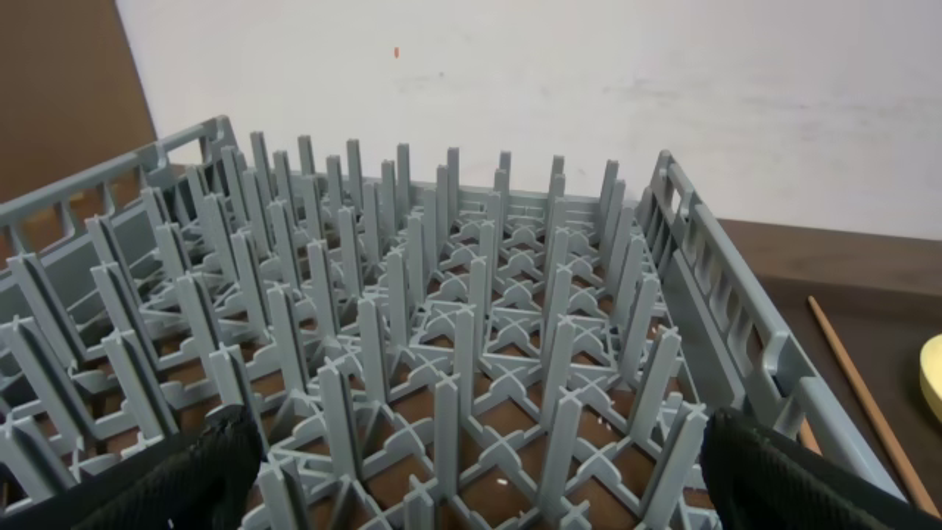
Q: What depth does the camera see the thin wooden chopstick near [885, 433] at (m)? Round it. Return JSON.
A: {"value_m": 0.30}
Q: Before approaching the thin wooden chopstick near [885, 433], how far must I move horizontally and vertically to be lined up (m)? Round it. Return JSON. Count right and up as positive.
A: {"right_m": 0.26, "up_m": -0.16}
